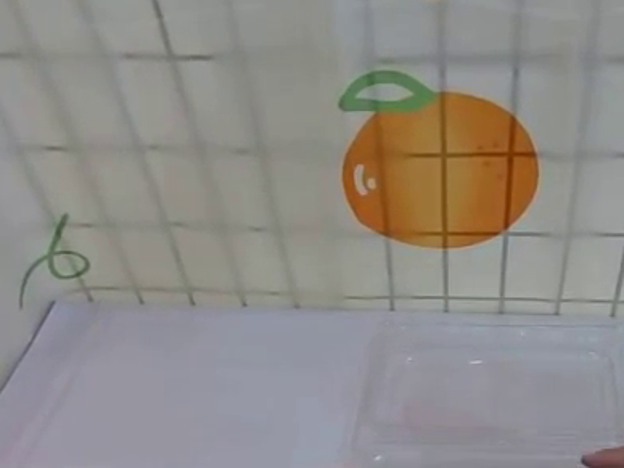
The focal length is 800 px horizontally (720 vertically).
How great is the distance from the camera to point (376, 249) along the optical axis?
2.358 ft

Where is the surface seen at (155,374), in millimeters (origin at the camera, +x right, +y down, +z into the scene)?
(-142, 142, 737)

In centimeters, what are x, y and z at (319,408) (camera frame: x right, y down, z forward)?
(0.6, 16.1, 65.8)

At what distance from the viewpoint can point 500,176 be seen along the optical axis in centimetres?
63.8

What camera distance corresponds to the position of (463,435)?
1.954 ft

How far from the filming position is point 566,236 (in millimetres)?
663

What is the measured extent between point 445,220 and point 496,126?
0.10m

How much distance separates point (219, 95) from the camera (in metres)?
0.65

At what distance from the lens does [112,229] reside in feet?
2.53

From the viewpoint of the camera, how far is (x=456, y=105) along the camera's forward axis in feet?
2.00

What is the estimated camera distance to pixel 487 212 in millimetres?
665

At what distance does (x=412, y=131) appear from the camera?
24.75 inches

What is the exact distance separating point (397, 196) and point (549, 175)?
12.5cm

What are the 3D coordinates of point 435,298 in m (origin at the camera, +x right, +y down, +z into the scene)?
(0.117, 0.066, 0.750)
